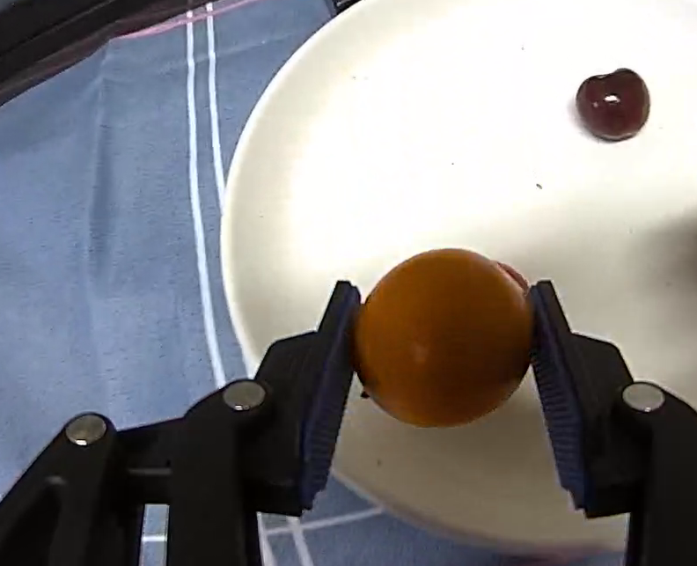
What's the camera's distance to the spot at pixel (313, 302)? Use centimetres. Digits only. 20.3
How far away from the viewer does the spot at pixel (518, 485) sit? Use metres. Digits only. 0.163
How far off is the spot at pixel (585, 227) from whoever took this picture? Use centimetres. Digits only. 19.8
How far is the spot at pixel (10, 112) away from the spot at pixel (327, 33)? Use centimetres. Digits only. 23.0
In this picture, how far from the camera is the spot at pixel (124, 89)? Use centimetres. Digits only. 27.8
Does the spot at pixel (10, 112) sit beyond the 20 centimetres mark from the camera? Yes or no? Yes.
